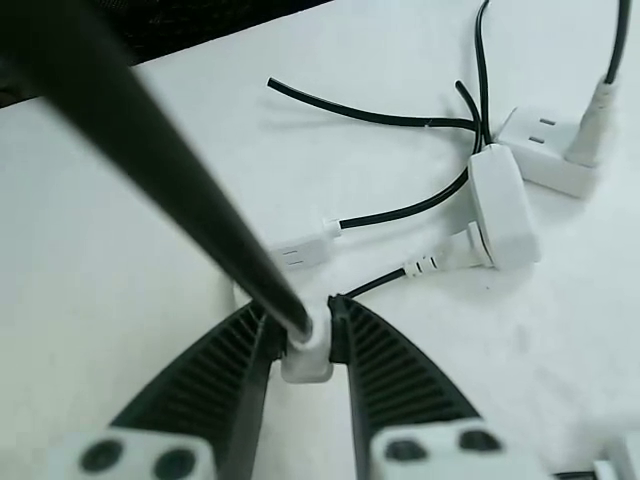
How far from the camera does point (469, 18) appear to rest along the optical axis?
28.9cm

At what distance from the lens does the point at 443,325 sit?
0.201 metres

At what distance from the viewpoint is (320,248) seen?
0.723ft

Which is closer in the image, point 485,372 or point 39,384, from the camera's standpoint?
point 485,372

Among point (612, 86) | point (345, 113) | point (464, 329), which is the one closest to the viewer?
point (612, 86)

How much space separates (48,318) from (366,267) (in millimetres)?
178

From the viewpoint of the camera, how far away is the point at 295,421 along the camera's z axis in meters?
0.196

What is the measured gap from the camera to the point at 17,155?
0.323 m

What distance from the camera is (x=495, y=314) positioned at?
19.9 cm

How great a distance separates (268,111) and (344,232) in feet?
0.350

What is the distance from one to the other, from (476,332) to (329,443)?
0.079 m

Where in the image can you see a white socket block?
[500,205]

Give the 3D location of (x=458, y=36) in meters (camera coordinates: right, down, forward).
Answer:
(0.082, -0.128, 0.283)

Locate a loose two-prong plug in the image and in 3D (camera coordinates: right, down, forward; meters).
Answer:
(307,356), at (-0.006, 0.031, 0.121)

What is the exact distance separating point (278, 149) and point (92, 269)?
5.03 inches

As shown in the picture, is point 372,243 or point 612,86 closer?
point 612,86

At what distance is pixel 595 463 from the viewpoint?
161mm

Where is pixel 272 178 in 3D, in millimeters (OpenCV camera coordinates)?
(-32, -36, 263)

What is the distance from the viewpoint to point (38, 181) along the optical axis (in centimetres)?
30.5
